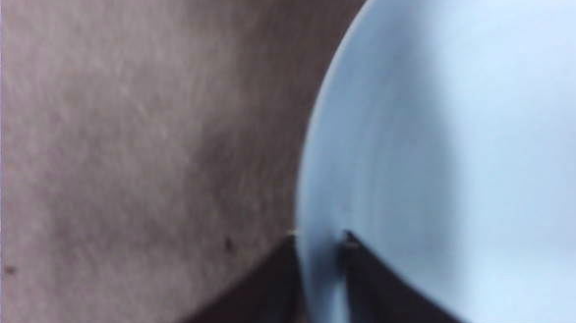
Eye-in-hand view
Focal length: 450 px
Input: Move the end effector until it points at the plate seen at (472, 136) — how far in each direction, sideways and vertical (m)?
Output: 0.050 metres to the right and 0.025 metres up
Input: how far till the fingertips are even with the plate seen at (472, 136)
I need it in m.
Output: 0.027 metres
